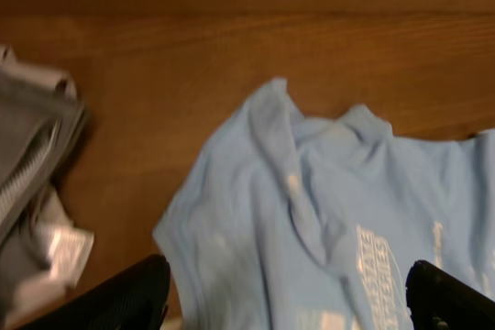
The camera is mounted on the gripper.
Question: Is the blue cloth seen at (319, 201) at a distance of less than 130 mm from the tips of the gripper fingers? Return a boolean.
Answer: False

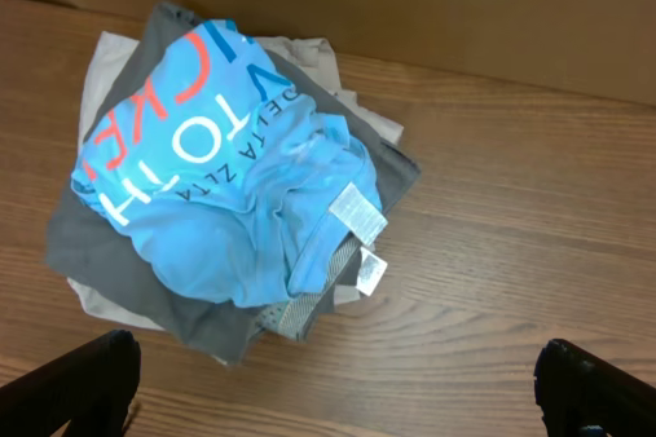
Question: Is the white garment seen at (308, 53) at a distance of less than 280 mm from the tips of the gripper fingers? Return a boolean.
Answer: False

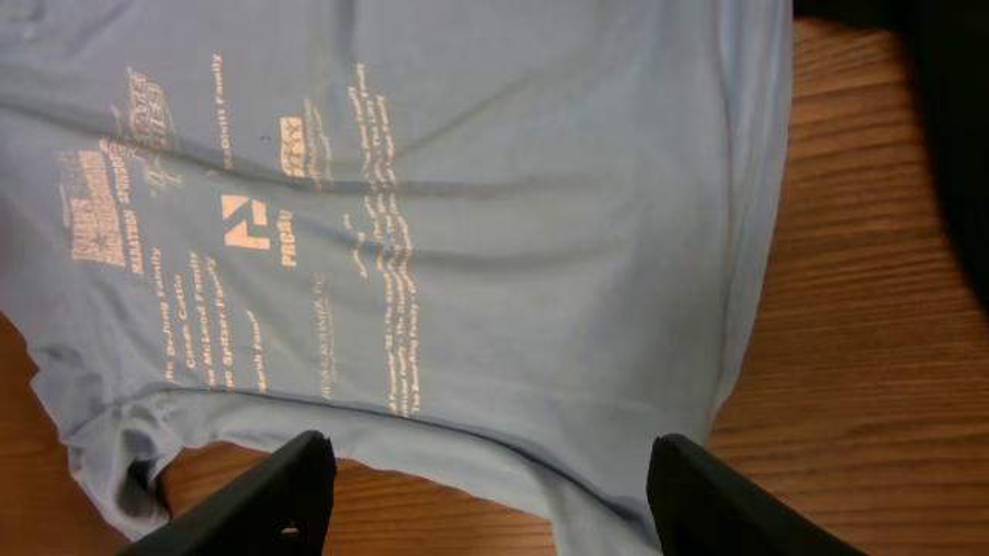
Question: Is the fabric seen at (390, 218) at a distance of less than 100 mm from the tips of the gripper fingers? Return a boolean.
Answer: False

